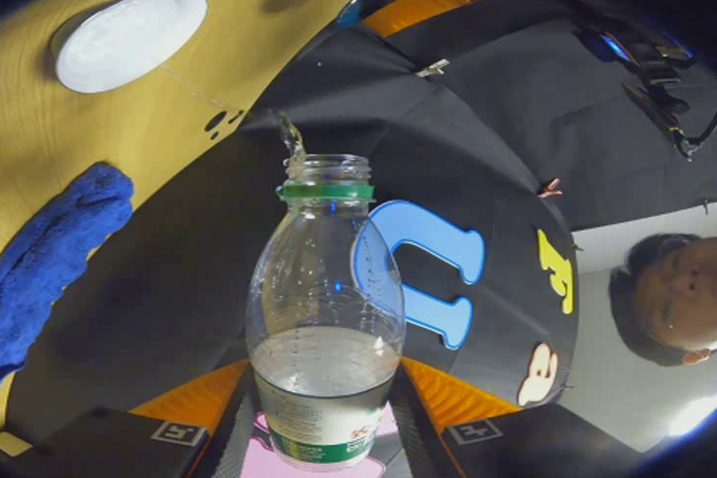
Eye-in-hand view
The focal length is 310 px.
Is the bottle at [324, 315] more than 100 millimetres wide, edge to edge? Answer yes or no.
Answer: no
